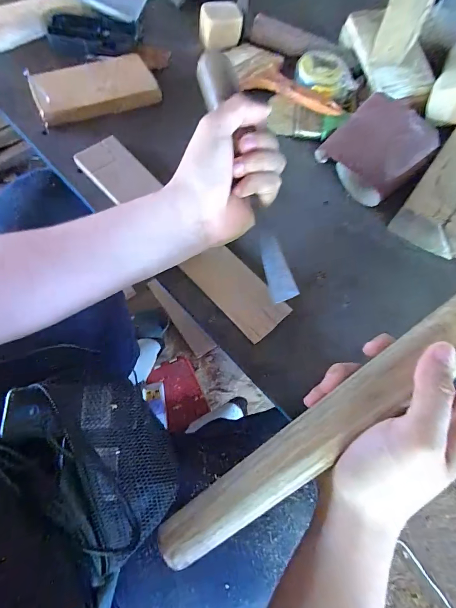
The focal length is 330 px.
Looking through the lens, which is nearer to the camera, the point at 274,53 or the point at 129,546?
the point at 129,546

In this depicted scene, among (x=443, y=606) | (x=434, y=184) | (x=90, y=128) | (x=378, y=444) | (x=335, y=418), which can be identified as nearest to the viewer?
(x=378, y=444)

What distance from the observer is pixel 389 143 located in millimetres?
348

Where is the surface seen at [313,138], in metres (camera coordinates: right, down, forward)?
(0.100, -0.194, 0.390)

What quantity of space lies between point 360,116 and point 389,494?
366mm

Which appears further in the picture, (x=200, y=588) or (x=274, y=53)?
(x=274, y=53)

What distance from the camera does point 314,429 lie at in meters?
0.211

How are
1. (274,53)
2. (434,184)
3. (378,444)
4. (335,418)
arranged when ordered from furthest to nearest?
(274,53)
(434,184)
(335,418)
(378,444)

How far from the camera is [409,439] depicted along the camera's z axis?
0.182 meters

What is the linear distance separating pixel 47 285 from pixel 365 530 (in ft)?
0.917

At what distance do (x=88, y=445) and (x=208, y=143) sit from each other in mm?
313

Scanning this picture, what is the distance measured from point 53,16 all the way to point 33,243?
1.215 feet

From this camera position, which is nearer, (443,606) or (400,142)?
(400,142)

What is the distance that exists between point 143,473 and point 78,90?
431 millimetres

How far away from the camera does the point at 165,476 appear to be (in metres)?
0.360

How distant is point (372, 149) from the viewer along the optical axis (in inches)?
13.89

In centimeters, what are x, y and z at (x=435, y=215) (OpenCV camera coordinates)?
(19.6, -8.4, 31.5)

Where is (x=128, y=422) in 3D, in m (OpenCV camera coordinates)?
(-0.111, 0.132, 0.373)

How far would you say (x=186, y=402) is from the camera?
0.809 m

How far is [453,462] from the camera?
19.0 centimetres

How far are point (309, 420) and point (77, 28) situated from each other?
536 mm

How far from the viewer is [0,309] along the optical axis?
0.271 meters

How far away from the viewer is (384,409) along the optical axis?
8.17 inches
